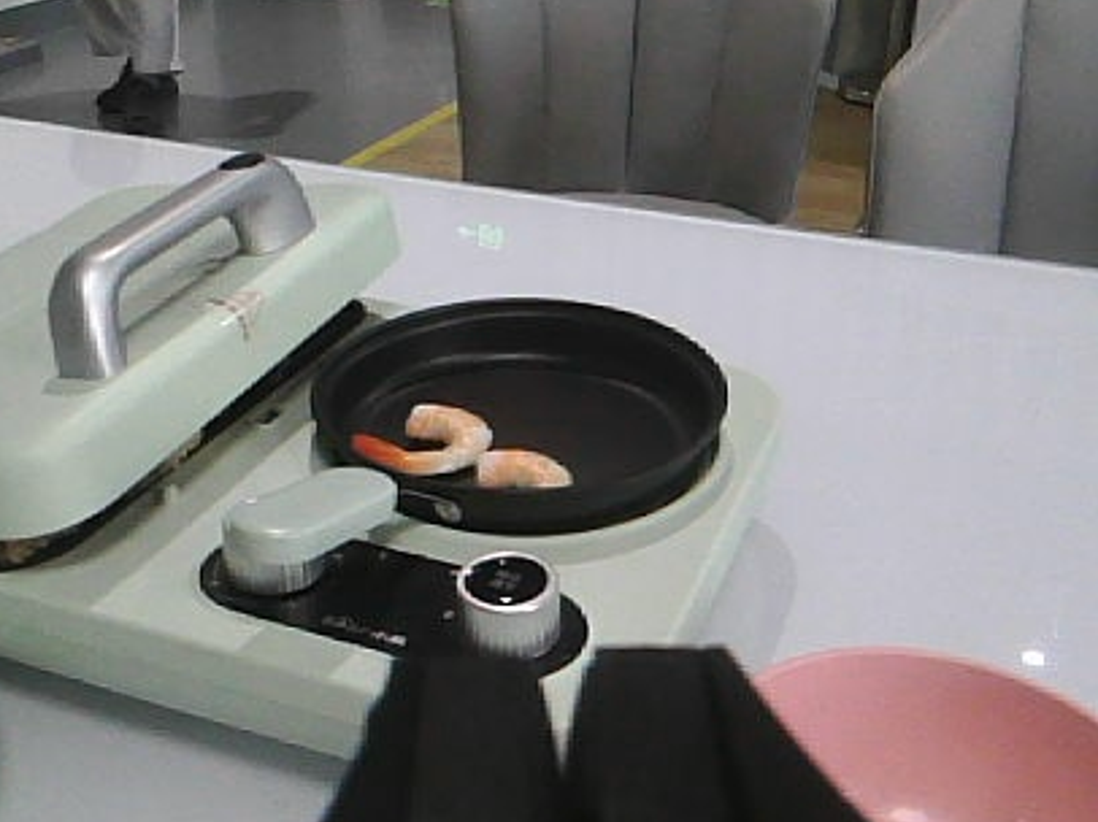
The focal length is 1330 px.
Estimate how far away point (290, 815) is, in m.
0.43
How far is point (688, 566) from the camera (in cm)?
45.1
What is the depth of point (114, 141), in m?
1.06
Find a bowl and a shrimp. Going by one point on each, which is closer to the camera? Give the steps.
Bowl: pixel (1010, 796), depth ≈ 39.3 cm
Shrimp: pixel (528, 471), depth ≈ 49.3 cm
Depths: 39.3 < 49.3
Answer: bowl
